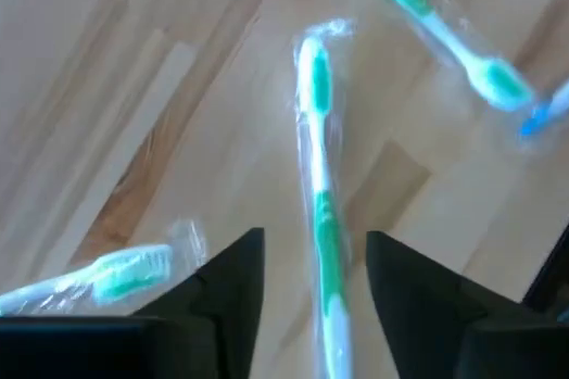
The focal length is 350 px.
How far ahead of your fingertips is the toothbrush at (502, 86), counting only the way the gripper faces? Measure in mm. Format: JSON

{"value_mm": 82}

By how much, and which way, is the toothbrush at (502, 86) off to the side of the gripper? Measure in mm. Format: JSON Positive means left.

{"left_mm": -98}

